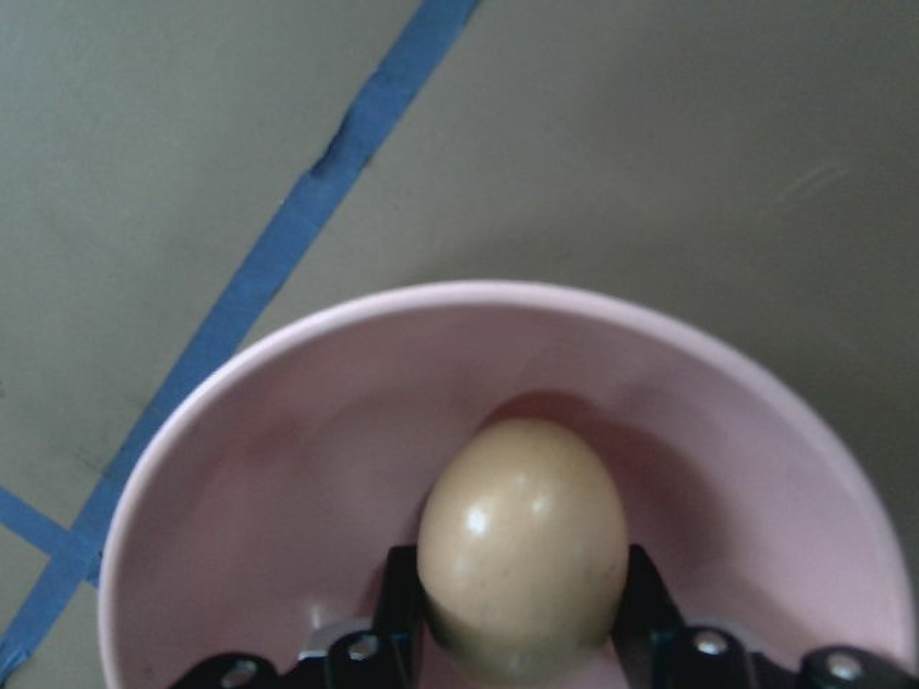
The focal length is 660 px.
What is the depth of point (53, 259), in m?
0.158
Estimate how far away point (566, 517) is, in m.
0.128
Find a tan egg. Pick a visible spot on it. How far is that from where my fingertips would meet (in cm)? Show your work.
Where the fingertips would meet: at (514, 585), depth ≈ 16.0 cm
Tan egg: at (523, 546), depth ≈ 12.6 cm
Forward = object depth − fingertip depth = 12.6 − 16.0 = -3.4 cm
Right of the fingertips ≈ -0.1 cm
Down from the fingertips ≈ -2.0 cm
Distance = √(forward² + right² + down²) = √((-3.4)² + (-0.1)² + (-2.0)²) = 3.9 cm
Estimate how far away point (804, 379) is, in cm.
14.9
